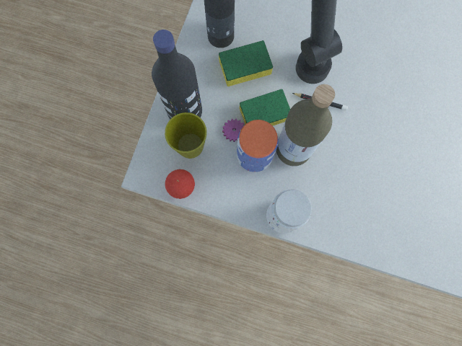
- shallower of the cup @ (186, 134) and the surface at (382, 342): cup @ (186, 134)
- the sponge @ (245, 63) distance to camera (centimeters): 90
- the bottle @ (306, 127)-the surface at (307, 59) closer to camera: bottle @ (306, 127)
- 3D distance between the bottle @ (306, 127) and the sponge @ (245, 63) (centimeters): 28
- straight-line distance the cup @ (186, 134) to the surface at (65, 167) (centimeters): 113
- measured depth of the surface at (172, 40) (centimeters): 62
